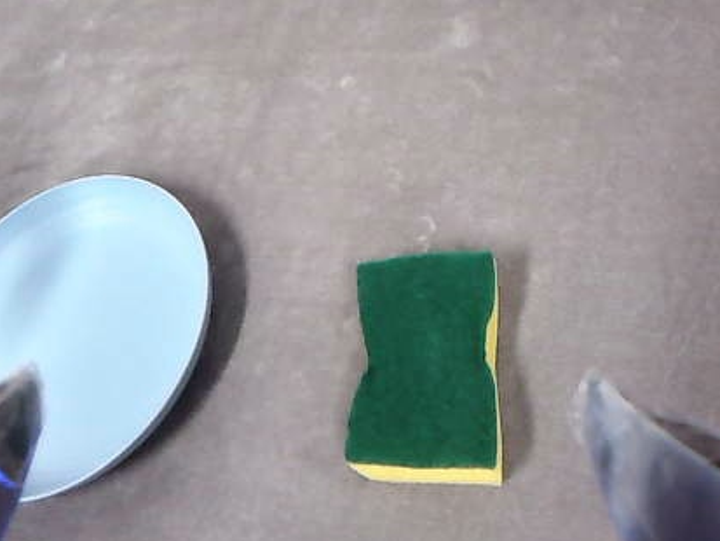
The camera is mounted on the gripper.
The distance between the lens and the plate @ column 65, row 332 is 45.8 cm.
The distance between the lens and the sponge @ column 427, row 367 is 35.1 cm.
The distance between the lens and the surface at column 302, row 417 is 39.6 cm.
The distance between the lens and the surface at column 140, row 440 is 39.8 cm.
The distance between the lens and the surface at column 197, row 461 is 40.4 cm.
